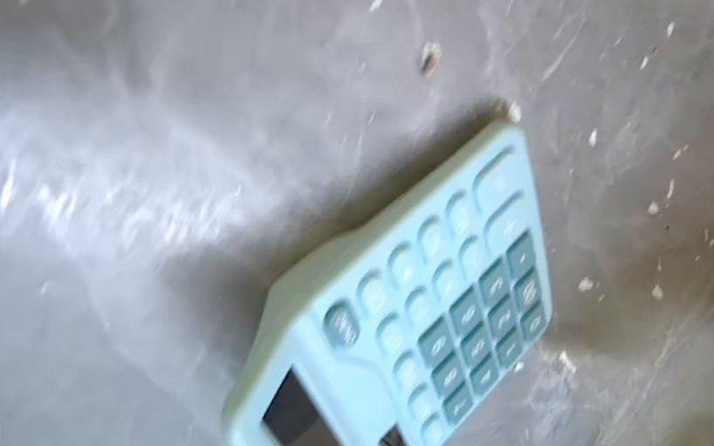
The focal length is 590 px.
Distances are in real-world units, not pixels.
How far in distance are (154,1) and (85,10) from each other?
0.054 ft

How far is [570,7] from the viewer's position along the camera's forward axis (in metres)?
0.219

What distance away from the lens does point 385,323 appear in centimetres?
20.8

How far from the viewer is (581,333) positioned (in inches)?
13.24

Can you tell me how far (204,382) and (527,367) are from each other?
7.29 inches

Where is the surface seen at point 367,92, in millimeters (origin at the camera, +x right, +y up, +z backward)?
(4, 41, -190)

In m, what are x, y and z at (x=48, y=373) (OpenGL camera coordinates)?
(-0.093, -0.042, -0.180)

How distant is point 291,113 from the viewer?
18.0 cm

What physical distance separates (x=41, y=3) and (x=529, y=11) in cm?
15.7

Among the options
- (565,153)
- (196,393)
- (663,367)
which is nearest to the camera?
(196,393)

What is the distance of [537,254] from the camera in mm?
258

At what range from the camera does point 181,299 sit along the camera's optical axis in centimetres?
19.1

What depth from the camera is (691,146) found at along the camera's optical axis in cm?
30.6

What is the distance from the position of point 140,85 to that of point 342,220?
0.270ft

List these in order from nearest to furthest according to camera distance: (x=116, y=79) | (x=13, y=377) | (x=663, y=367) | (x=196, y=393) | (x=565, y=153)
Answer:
(x=116, y=79) → (x=13, y=377) → (x=196, y=393) → (x=565, y=153) → (x=663, y=367)

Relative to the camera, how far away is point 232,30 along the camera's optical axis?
0.160 meters

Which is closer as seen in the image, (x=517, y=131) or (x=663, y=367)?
(x=517, y=131)

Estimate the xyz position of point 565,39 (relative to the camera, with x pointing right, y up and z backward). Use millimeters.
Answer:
(82, 68, -225)

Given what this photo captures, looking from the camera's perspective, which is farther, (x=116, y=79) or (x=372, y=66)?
(x=372, y=66)

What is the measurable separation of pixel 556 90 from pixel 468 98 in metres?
0.046

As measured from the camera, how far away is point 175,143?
166 millimetres

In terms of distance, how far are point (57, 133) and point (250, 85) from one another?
52mm
